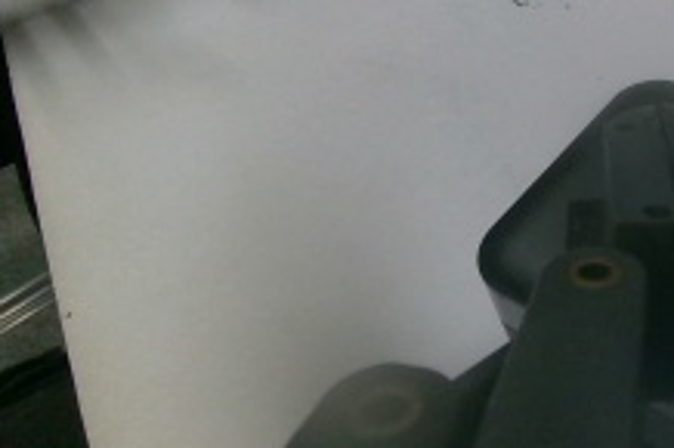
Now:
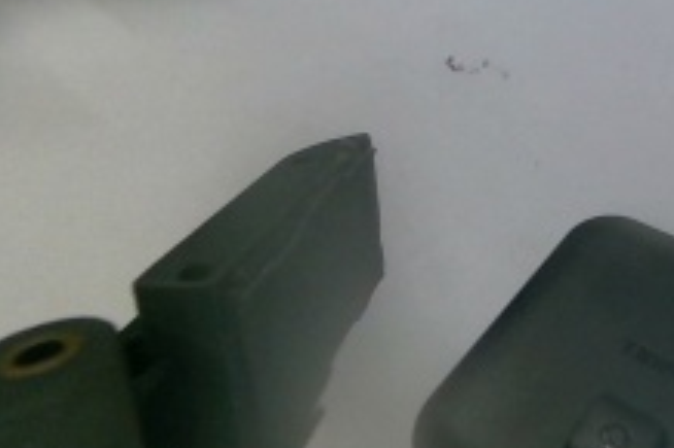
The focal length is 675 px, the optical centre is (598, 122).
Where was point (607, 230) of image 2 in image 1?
[652, 90]
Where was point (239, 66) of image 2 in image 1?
[328, 20]
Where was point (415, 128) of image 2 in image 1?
[487, 57]
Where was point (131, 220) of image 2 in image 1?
[246, 151]
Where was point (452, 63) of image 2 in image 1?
[518, 0]
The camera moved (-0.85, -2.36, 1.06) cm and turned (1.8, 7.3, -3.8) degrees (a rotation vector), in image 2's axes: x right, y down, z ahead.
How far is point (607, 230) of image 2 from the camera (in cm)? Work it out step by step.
Same point in image 1: (652, 90)
Lens distortion: small
Without the rotation = (652, 90) rotated by (-1.8, -7.3, 3.8) degrees = (567, 112)
Shift in y = 112 - 230 = -118 px
Pixels from centre = 112 - 122 = -10 px
Depth = (focal length * move down - pixels from centre * move ahead) / shift = (675 * (-2.36) - (-10) * 1.06) / (-118) = (-1593 - (-10.6)) / (-118) = -1582.4 / (-118) = 13.4 cm
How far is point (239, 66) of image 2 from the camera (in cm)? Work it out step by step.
Same point in image 1: (328, 20)
Lens distortion: small
Without the rotation = (328, 20) rotated by (-1.8, -7.3, 3.8) degrees = (231, 14)
Shift in y = 14 - 66 = -52 px
Pixels from centre = 14 - 122 = -108 px
Depth = (focal length * move down - pixels from centre * move ahead) / shift = (675 * (-2.36) - (-108) * 1.06) / (-52) = (-1593 - (-114.48)) / (-52) = -1478.52 / (-52) = 28.4 cm
